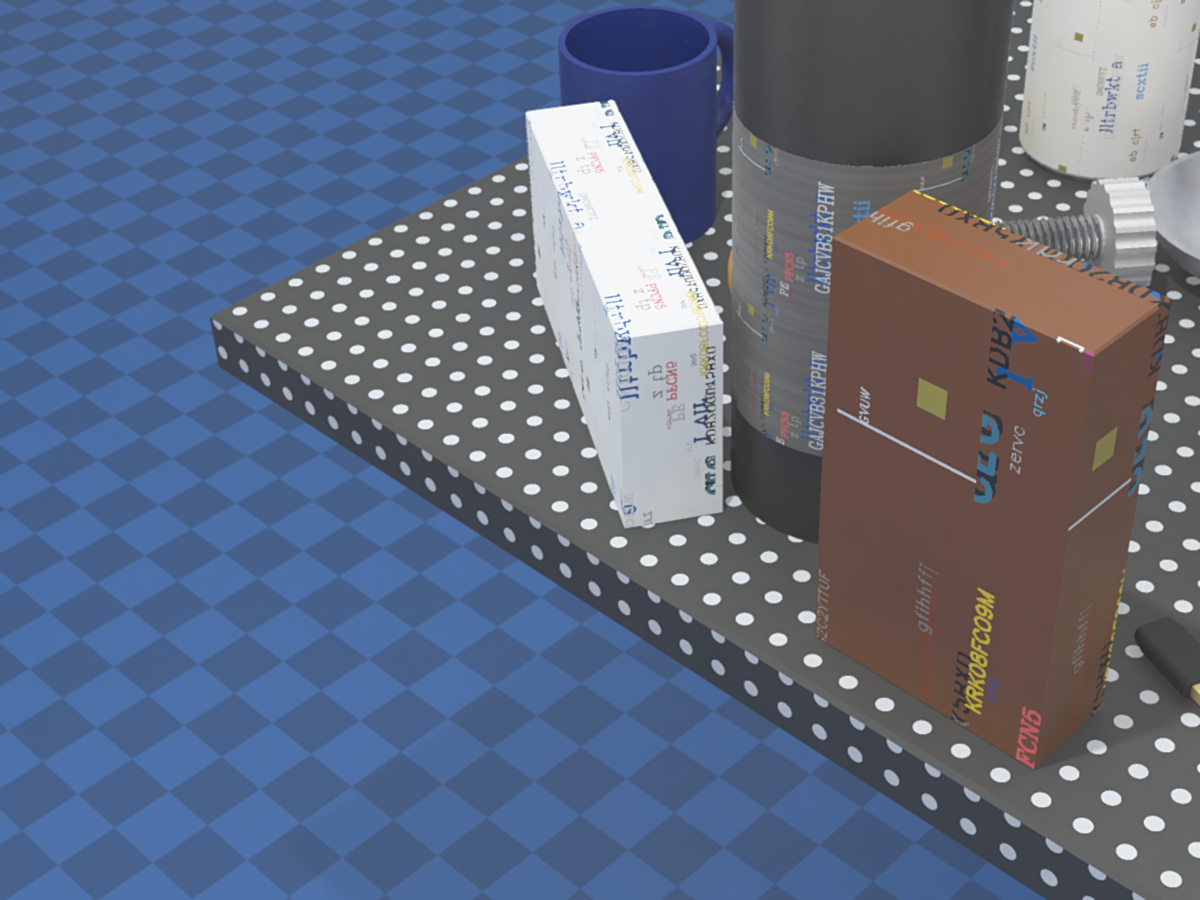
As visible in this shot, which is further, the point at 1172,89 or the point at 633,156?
the point at 1172,89

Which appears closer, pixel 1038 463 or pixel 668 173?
pixel 1038 463

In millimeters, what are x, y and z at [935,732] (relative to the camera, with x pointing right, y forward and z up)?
(108, 621, -91)

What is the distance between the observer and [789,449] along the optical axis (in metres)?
0.68

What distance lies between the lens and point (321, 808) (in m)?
1.48

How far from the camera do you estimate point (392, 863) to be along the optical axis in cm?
143.4

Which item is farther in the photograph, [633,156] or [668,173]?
[668,173]

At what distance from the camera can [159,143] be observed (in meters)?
2.34

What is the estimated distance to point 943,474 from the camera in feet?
1.88

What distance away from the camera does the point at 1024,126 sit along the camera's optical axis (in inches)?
35.71

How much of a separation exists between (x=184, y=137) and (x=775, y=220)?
6.026 feet

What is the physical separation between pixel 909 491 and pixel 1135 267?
10.01 inches

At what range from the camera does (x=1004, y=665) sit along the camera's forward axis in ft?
1.95

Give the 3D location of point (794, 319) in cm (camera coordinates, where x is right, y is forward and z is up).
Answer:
(6.5, 64.4, 4.3)

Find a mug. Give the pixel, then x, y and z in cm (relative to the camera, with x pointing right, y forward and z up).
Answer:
(658, 98), at (2.5, 81.3, 14.8)

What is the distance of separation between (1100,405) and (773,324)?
0.15 metres

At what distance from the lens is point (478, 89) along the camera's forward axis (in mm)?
2423

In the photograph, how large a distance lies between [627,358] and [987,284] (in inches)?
6.23
